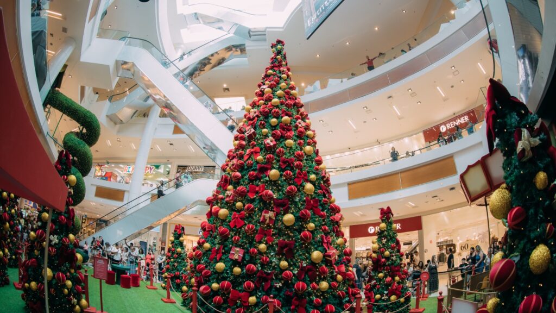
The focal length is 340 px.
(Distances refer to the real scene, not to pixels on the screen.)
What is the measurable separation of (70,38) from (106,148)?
531 inches

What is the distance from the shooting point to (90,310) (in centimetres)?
437

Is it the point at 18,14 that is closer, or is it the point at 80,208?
the point at 18,14

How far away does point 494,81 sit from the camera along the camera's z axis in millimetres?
2168

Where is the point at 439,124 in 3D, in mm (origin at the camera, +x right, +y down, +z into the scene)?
(6465, -1271, 13656)

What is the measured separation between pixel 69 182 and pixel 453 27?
40.6ft

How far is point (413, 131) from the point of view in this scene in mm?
15742

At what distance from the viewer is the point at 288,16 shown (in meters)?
16.8

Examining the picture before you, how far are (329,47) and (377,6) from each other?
3.40 meters

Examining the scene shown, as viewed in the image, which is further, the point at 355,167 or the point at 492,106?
the point at 355,167

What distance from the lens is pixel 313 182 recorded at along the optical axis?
3.97m

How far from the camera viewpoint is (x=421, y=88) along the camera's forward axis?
1305cm

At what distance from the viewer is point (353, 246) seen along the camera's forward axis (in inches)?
617

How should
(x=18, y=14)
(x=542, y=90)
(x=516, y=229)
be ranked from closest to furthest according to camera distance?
(x=516, y=229), (x=542, y=90), (x=18, y=14)

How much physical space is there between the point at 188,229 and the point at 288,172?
17.5 meters

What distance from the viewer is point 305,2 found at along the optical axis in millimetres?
13781

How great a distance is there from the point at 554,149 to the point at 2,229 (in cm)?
631

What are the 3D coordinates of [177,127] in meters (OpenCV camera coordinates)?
(-5.89, -1.70, 19.94)

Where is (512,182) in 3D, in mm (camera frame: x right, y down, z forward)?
(1399, 157, 2033)

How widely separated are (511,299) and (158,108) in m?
19.0

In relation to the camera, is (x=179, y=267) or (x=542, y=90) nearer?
(x=542, y=90)

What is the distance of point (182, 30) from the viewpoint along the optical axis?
2197cm

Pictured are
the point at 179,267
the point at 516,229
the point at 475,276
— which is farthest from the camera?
the point at 179,267
